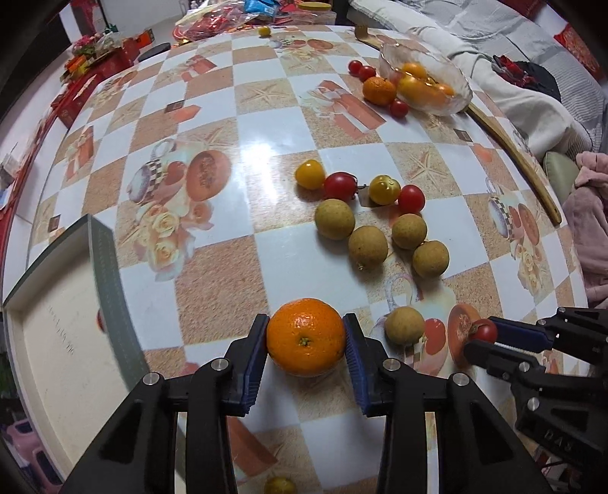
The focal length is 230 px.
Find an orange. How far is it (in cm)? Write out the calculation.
Location: (304, 333)
Edges: (266, 337), (345, 337)
Size in pixels = 345 - 266 = 79 px
Physical size ≈ 3.6 cm
Distance = focal length * physical size / size in pixels = 230 * 3.6 / 79 = 10.5 cm
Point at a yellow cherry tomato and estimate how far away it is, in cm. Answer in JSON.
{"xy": [309, 175], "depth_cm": 15.9}
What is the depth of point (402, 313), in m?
0.131
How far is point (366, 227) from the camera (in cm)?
14.5
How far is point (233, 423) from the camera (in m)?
0.123
